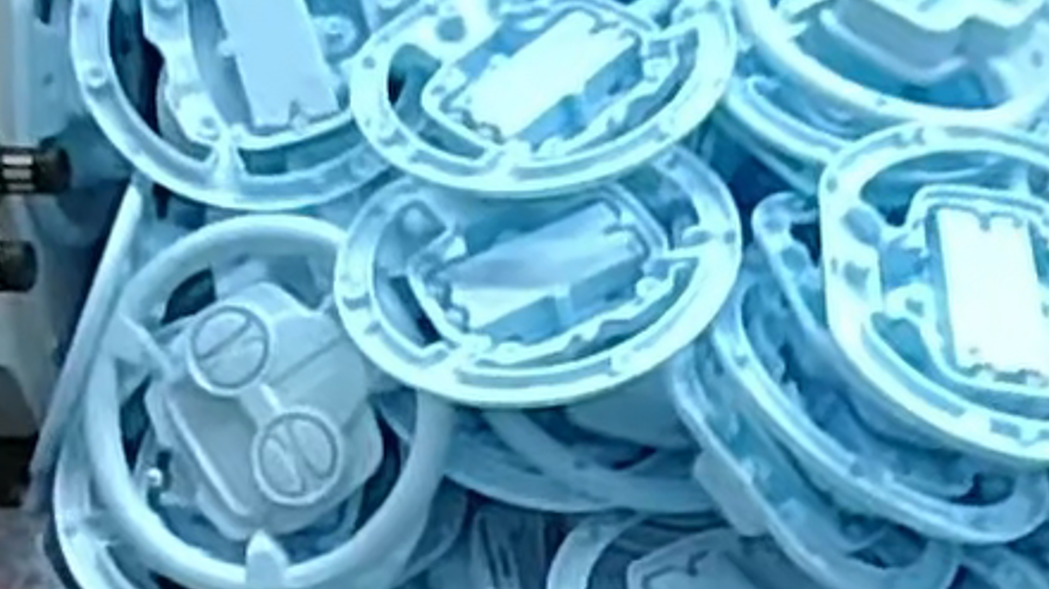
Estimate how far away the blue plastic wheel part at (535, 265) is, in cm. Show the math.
Opposite edges: (333, 301), (740, 260)
Real span ≈ 10.9 cm
Span in pixels = √((740 − 333)² + (301 − 260)²) = 409 px
Focal length ≈ 1530 px
Distance = focal length × real span ÷ span in pixels = 1530 × 10.9 ÷ 409 = 40.8 cm
